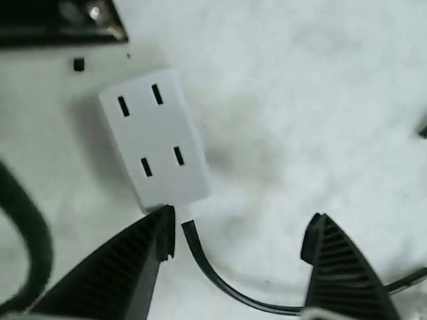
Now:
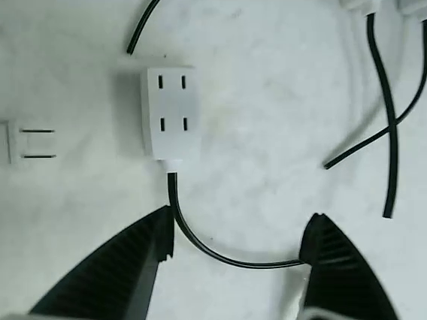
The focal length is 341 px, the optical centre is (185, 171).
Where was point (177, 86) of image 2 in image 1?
[149, 103]
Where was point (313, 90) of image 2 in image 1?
[376, 23]
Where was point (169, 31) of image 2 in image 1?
[126, 15]
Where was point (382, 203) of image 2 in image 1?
out of view
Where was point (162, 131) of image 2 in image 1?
[149, 176]
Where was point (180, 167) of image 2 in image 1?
[197, 203]
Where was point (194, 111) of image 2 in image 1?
[186, 132]
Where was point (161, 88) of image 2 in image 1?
[127, 115]
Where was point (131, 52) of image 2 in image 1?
[81, 69]
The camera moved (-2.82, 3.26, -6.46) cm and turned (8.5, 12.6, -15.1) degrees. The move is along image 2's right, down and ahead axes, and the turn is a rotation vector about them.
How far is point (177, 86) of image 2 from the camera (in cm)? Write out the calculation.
Match in image 1: (149, 103)
Lens distortion: small
Corrected for the turn = (149, 103) rotated by (-8.5, -12.6, 15.1) degrees = (86, 135)
Parallax in x = 86 − 177 = -91 px
Pixels from centre = 86 − 185 = -99 px
Depth = (focal length × move right − pixels from centre × move ahead) ÷ parallax = (341 × (-2.82) − (-99) × (-6.46)) ÷ (-91) = (-961.62 − 639.54) ÷ (-91) = -1601.16 ÷ (-91) = 17.6 cm
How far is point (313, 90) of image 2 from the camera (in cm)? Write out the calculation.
Match in image 1: (376, 23)
Lens distortion: small
Corrected for the turn = (376, 23) rotated by (-8.5, -12.6, 15.1) degrees = (303, 128)
Parallax in y = 128 − 90 = 38 px
Pixels from centre = 128 − 171 = -43 px
Depth = (focal length × move down − pixels from centre × move ahead) ÷ parallax = (341 × 3.26 − (-43) × (-6.46)) ÷ 38 = (1111.66 − 277.78) ÷ 38 = 833.88 ÷ 38 = 21.9 cm
